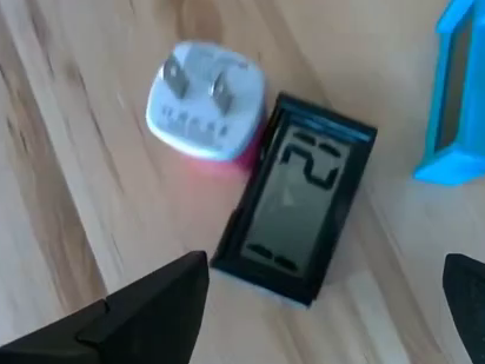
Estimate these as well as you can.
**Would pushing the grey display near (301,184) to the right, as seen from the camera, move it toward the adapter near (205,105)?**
no

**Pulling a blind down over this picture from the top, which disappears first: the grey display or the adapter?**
the adapter

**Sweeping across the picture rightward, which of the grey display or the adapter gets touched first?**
the adapter

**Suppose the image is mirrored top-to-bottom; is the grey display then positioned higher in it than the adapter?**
yes

